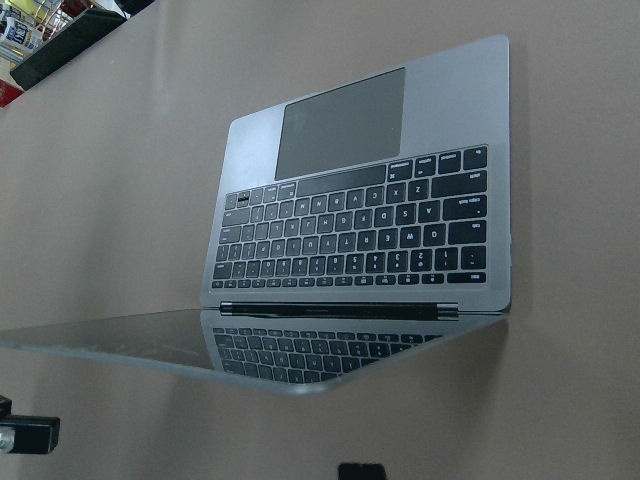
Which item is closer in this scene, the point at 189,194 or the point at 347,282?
the point at 347,282

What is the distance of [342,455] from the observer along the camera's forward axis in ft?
1.126

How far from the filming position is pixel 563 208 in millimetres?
299

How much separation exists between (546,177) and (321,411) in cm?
23.9

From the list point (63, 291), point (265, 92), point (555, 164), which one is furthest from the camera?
point (63, 291)

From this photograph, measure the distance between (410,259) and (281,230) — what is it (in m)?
0.137

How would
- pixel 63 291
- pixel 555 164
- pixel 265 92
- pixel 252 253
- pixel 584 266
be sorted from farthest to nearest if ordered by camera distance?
pixel 63 291, pixel 265 92, pixel 252 253, pixel 555 164, pixel 584 266

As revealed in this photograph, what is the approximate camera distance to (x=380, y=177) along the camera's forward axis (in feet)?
1.247

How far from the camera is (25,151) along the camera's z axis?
929mm

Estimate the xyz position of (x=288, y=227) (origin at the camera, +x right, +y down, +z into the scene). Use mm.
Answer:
(-30, -10, 427)

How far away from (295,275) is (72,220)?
482mm

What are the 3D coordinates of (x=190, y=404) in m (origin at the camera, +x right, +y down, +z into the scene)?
(-0.128, 0.163, 0.453)

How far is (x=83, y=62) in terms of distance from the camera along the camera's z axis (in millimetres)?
877

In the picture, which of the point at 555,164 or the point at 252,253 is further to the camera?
the point at 252,253

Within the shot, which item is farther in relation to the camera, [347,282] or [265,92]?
[265,92]

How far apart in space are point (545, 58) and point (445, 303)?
0.630ft

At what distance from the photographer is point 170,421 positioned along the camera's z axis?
1.520 ft

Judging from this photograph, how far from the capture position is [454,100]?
0.360 m

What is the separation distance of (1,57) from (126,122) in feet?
1.822

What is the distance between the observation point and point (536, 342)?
0.941ft

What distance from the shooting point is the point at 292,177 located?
1.453 feet

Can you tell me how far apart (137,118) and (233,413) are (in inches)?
18.41

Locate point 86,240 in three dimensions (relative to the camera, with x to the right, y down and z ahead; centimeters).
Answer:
(-34.2, 0.3, 67.3)
